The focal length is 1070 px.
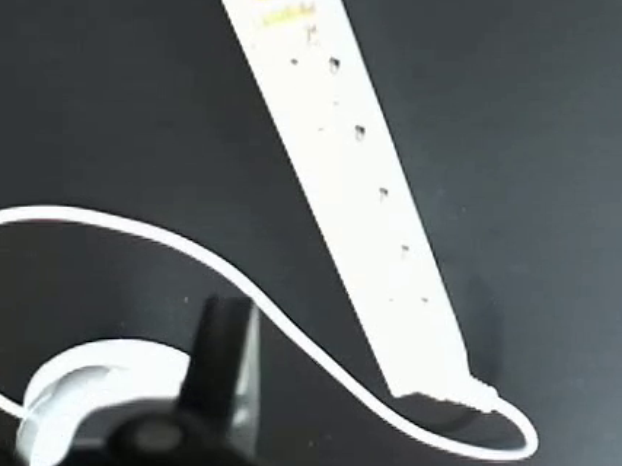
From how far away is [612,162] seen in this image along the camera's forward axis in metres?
0.603

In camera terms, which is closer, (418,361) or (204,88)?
(204,88)

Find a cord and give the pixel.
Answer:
(109, 222)

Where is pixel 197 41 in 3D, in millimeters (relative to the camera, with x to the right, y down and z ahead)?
(-59, -100, 556)

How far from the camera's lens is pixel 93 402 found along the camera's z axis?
58.1 centimetres

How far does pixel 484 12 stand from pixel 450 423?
0.301 meters

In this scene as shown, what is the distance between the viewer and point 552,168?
1.984ft

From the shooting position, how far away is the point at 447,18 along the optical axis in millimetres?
550

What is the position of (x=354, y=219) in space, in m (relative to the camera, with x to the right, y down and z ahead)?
(0.024, -0.008, 0.591)

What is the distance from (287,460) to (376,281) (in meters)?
0.189

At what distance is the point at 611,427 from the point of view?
0.730 metres

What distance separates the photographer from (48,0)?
21.30 inches

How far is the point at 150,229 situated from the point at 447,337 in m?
0.185

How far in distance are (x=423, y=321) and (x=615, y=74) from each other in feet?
0.589

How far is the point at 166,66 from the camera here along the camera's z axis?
563 mm

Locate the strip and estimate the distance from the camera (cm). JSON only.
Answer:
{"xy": [328, 143], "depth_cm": 55.8}

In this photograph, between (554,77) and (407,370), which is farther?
(407,370)

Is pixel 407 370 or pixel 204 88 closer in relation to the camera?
pixel 204 88

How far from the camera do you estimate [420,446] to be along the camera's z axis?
73.8cm
